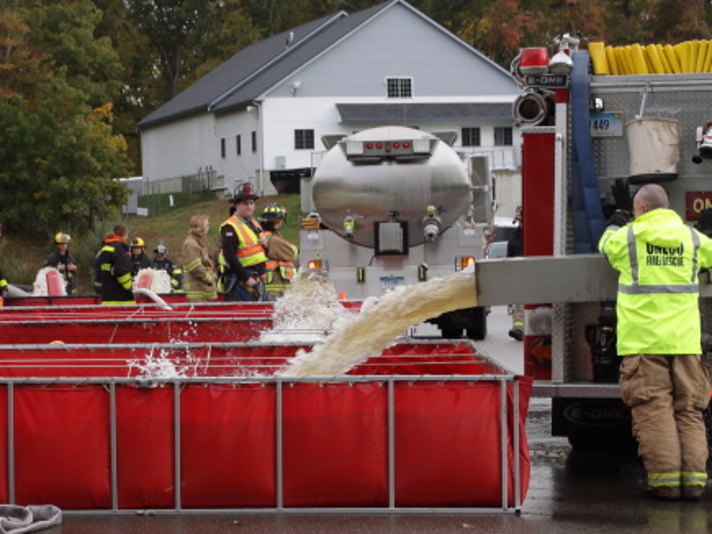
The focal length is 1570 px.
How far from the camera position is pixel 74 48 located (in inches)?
2216

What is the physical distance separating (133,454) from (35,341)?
174 inches

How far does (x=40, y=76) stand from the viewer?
2150 inches

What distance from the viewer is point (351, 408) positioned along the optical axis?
342 inches

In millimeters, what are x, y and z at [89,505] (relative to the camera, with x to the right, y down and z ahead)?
(-1479, 1320, 8675)

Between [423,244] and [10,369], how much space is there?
1129 cm

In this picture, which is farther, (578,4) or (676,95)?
(578,4)

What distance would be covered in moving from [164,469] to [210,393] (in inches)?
19.2

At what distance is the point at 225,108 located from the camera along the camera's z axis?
6521 cm

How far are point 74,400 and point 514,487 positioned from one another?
97.8 inches

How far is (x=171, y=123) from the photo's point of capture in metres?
73.2

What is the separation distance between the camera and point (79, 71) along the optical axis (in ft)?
191

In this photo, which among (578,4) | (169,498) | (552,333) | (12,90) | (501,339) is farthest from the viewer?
(578,4)

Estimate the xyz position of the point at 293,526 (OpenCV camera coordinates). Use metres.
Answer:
(-0.33, 1.38, 8.33)

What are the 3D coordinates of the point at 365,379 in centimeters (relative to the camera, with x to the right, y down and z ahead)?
(5, 62, 866)

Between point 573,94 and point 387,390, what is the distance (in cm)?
268

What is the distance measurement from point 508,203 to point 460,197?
18055mm

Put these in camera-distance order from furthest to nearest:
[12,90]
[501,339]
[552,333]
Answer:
[12,90], [501,339], [552,333]

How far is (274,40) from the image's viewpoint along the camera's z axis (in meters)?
72.2

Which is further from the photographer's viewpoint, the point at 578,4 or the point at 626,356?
the point at 578,4

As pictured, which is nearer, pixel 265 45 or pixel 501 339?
pixel 501 339

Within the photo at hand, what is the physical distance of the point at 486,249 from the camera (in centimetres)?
2144

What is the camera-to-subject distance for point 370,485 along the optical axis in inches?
342
